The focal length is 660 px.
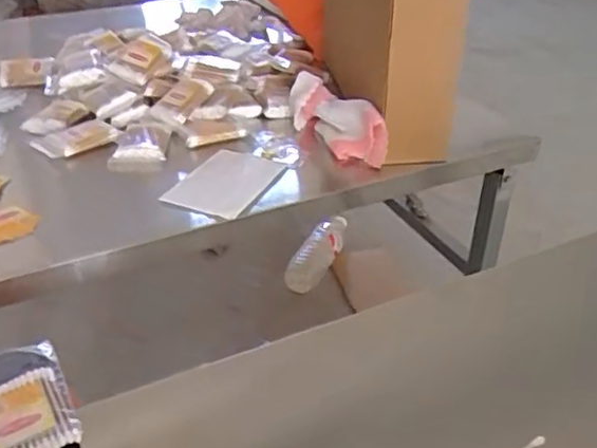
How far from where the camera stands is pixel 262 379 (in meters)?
2.040

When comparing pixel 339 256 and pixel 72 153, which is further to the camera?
pixel 339 256

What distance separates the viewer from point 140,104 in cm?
85.6

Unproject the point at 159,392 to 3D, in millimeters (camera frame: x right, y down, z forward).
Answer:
(-436, 526, 2104)

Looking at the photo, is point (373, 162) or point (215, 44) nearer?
point (373, 162)

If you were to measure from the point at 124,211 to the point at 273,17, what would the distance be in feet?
2.005

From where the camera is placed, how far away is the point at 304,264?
1.326m

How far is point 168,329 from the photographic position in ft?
4.036

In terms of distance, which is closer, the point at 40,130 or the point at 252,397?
the point at 40,130

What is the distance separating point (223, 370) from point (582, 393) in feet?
3.374

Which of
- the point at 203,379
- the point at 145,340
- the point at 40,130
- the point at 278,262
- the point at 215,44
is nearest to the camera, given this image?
the point at 40,130

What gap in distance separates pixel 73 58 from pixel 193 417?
1432 mm

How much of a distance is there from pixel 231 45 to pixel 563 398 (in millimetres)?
1275

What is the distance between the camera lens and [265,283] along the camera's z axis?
4.421 feet

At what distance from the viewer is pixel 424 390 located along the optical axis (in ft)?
6.134

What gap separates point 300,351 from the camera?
1.974 meters

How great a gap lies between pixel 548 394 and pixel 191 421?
1061mm

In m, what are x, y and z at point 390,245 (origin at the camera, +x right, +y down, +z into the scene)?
(0.195, 0.045, 1.405)

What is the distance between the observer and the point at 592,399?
165.7cm

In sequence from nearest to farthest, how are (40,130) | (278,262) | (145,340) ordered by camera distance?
(40,130) < (145,340) < (278,262)

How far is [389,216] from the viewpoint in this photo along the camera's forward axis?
4.458 ft

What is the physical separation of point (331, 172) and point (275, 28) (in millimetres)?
477

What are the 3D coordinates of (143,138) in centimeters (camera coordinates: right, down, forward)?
(-18.7, -10.3, 79.8)
